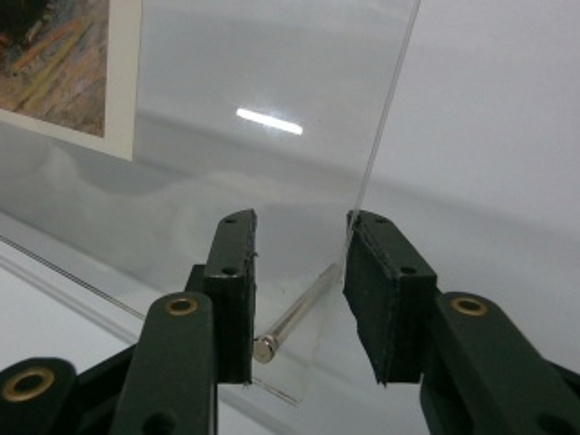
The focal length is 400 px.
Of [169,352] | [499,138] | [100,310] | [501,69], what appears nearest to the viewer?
[169,352]

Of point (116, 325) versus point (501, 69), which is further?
point (501, 69)

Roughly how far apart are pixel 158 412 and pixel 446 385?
0.05 metres

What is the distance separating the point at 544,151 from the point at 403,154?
6.9cm

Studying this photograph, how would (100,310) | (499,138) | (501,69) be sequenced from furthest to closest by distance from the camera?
(501,69), (499,138), (100,310)

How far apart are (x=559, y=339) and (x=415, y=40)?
206 millimetres

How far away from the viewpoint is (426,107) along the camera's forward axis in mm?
230

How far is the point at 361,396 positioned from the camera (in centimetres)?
14.7

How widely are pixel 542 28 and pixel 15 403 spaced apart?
332 millimetres

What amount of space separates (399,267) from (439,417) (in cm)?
2.7

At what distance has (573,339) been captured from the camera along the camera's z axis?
0.15m

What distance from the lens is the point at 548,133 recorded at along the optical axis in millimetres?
211

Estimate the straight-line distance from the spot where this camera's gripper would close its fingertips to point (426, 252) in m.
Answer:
0.09

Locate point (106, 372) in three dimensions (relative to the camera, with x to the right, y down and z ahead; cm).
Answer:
(-3.0, 2.5, 6.2)

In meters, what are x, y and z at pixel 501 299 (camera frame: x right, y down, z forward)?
(0.084, 0.033, 0.160)

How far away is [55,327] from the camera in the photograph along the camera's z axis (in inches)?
6.56

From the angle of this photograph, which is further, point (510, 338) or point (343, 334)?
point (343, 334)

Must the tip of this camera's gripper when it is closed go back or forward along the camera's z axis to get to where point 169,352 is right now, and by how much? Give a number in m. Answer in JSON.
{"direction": "back", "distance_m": 0.054}

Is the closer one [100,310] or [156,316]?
[156,316]

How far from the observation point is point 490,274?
16.7 centimetres

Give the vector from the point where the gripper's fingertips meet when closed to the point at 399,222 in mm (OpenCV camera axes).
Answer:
(48, -4, 73)

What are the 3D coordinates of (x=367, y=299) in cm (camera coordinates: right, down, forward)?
(1.7, 1.8, 8.9)

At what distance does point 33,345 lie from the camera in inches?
6.39

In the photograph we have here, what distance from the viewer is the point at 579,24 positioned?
10.42 inches

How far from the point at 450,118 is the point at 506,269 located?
0.309 feet

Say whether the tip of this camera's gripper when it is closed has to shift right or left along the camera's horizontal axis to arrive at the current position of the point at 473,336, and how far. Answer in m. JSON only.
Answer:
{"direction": "right", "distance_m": 0.027}

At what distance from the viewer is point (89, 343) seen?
0.16 meters
